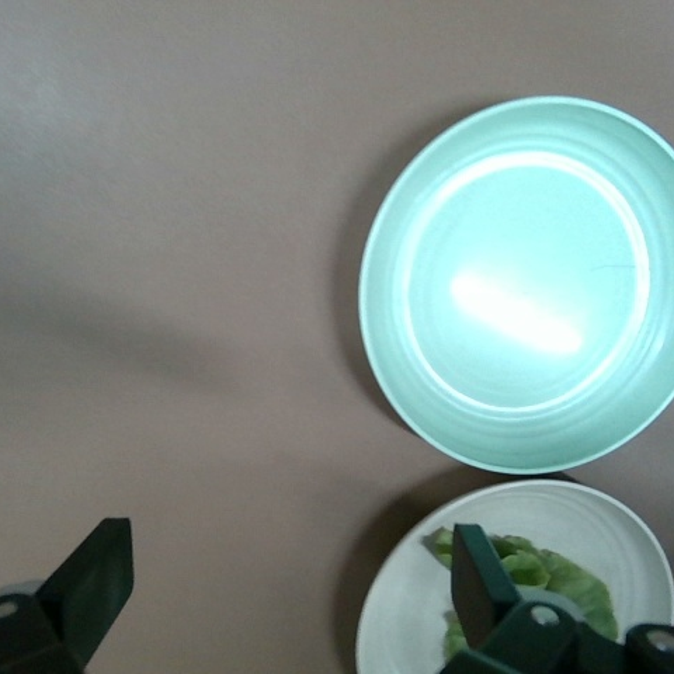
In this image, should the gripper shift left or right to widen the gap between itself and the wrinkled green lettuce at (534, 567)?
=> left
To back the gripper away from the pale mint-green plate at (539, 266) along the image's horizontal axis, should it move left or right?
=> left
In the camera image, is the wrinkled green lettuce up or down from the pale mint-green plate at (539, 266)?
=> down
